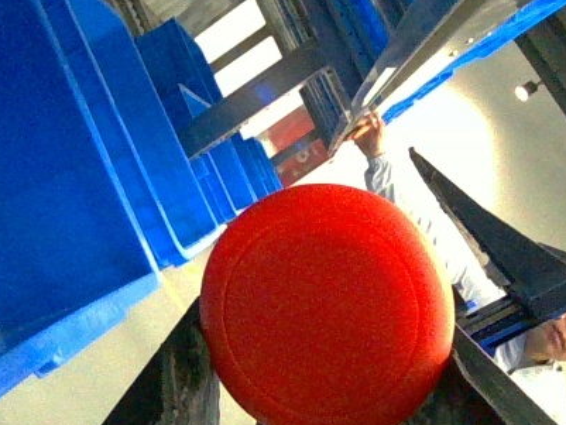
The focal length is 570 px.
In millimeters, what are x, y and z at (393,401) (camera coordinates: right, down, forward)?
(15, 26, 79)

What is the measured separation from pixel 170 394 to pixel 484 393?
1.60 inches

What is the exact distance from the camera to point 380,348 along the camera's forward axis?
79 millimetres

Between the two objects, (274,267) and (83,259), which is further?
(83,259)

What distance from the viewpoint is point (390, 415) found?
0.262 feet

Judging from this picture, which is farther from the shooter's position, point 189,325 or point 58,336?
point 58,336

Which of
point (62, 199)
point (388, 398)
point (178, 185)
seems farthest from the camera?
point (178, 185)

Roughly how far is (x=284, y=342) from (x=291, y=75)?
94.9cm

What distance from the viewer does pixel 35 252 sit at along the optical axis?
20.05 inches

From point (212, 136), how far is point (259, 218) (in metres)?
0.96

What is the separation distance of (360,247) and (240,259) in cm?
1.7

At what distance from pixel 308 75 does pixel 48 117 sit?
0.57 metres

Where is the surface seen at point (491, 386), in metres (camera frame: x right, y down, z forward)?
(0.027, 0.023, 0.076)

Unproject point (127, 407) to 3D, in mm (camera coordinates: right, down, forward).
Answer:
(-20, 25, 71)

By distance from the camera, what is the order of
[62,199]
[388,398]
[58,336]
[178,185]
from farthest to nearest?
1. [178,185]
2. [62,199]
3. [58,336]
4. [388,398]

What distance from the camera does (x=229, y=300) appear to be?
0.08 m

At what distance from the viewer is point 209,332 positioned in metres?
0.08

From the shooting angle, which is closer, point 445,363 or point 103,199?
point 445,363

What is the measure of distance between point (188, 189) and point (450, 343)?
84.8 centimetres

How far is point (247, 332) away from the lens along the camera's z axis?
0.08 m

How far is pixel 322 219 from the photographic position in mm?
81

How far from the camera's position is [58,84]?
0.51m

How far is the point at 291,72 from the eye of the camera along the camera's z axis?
3.258 feet
